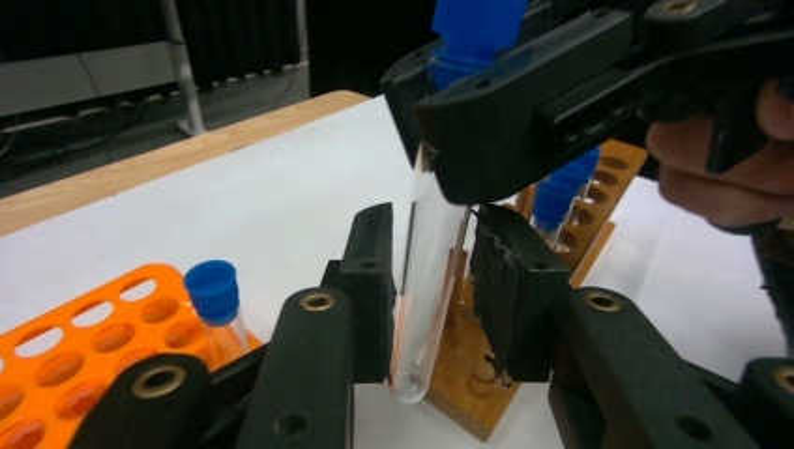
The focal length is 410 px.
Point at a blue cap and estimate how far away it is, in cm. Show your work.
Position in the image: (210, 277)
Edge pixels: (203, 262), (228, 321)
Span in pixels = √((228 − 203)² + (321 − 262)²) = 64 px
True span ≈ 2.2 cm
Depth = focal length × true span / span in pixels = 410 × 2.2 / 64 = 14.1 cm
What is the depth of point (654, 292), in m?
0.317
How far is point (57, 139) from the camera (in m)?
1.663
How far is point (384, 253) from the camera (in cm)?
8.1
